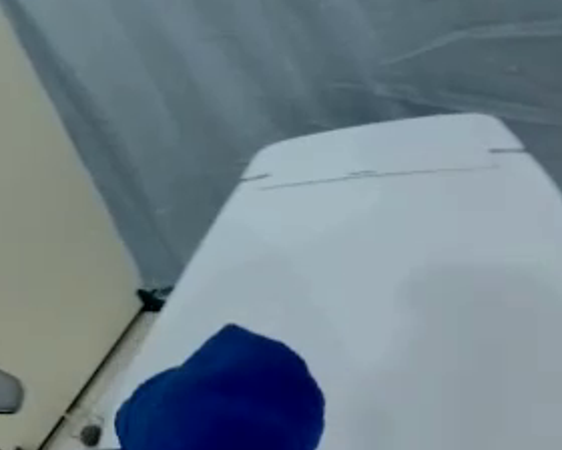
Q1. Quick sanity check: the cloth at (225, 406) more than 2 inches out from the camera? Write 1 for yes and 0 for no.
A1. 1

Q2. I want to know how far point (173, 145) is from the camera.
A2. Roughly 31.6 inches.

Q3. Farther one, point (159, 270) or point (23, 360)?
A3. The farther one is point (159, 270).

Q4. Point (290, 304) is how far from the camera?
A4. 10.0 inches, roughly.

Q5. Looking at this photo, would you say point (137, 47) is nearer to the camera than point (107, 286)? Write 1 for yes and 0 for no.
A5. 1

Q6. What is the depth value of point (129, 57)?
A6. That's 27.3 inches.

